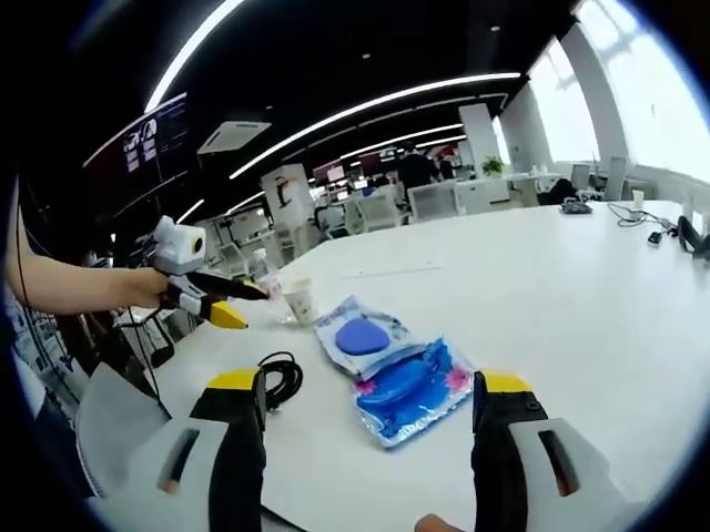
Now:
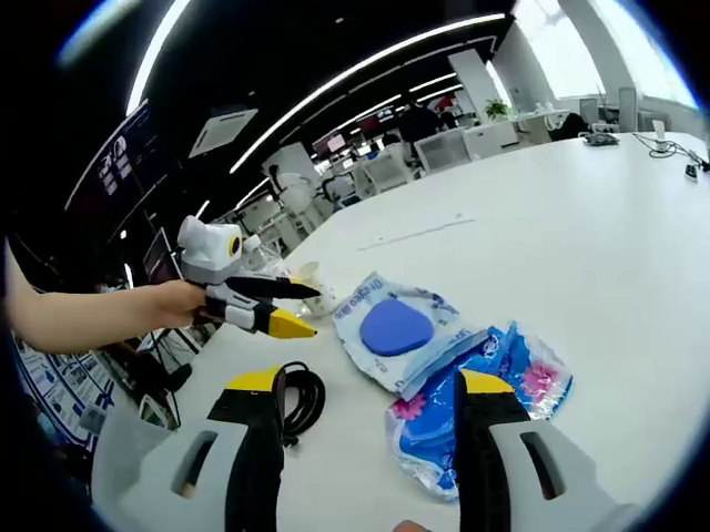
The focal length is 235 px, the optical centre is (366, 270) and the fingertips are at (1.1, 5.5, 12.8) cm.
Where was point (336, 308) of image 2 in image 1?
[319, 319]
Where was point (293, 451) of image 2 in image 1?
[274, 415]
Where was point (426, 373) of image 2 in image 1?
[379, 367]
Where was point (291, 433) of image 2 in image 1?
[274, 401]
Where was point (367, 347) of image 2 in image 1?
[339, 348]
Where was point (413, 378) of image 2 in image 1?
[370, 365]
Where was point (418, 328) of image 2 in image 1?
[379, 339]
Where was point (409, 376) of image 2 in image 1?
[367, 367]
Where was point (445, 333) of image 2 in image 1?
[397, 344]
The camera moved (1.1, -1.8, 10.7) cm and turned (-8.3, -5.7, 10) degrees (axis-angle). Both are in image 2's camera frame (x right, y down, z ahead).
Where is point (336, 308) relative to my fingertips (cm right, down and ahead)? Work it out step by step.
In image 1: (319, 319)
Lens distortion: too large to triangulate
Estimated depth ≈ 36.8 cm
Right of the camera = (x - centre x) * depth / focal length = (336 - 366) * 36.8 / 235 = -4.7 cm
Down from the camera = (y - centre y) * depth / focal length = (308 - 270) * 36.8 / 235 = 6.0 cm
Offset = (right, down, depth) - fingertips = (-4.7, 6.0, 36.8) - (1.1, 5.5, 12.8) = (-5.8, 0.5, 24.0) cm
Between the fingers? no
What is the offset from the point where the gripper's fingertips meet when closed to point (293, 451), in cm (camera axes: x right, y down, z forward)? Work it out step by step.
In image 1: (274, 415)
Lens distortion: too large to triangulate
Estimated depth ≈ 18.5 cm
Right of the camera ≈ -7.7 cm
Down from the camera ≈ 19.2 cm
Offset = (right, down, depth) - fingertips = (-7.7, 19.2, 18.5) - (1.1, 5.5, 12.8) = (-8.8, 13.7, 5.7) cm
Between the fingers? no
